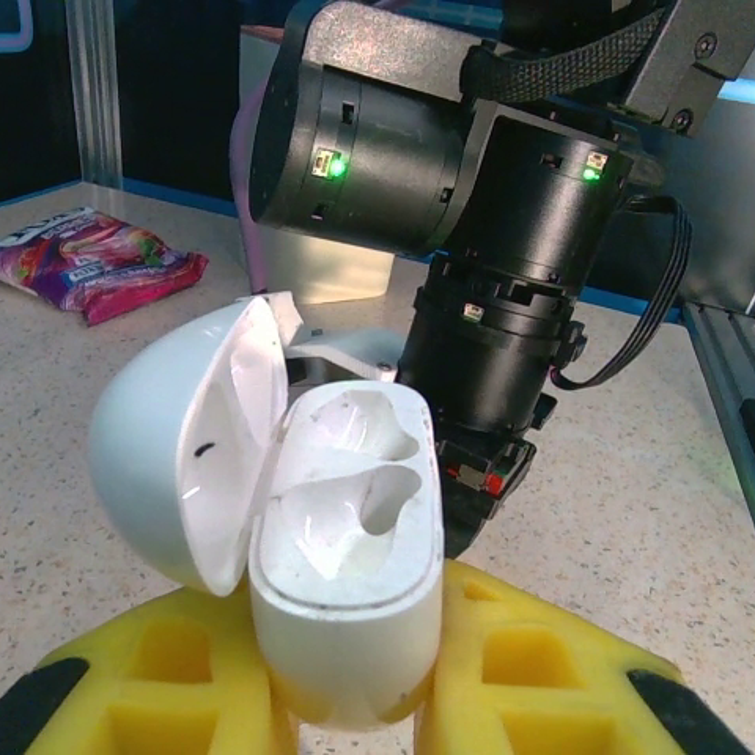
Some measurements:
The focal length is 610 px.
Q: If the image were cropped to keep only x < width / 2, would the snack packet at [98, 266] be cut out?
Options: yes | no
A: no
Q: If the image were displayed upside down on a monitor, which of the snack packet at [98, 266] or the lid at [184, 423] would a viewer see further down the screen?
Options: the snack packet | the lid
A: the snack packet
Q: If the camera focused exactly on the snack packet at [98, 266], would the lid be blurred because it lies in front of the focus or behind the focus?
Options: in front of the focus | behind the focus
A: in front of the focus
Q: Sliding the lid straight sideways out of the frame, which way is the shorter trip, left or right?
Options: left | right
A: left
